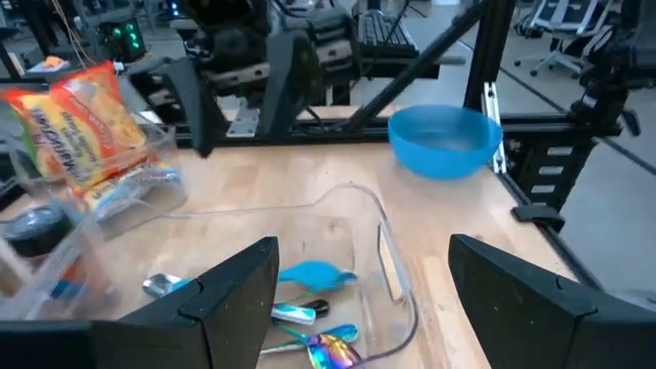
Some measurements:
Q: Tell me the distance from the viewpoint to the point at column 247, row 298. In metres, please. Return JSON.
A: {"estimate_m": 0.079}
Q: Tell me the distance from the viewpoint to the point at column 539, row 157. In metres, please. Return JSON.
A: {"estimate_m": 0.619}
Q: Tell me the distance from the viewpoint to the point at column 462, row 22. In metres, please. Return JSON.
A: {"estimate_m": 0.496}
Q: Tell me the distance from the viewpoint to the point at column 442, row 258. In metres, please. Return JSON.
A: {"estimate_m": 0.375}
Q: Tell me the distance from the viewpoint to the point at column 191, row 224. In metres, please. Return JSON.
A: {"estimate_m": 0.430}
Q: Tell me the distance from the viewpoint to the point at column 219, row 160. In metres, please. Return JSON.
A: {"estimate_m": 0.562}
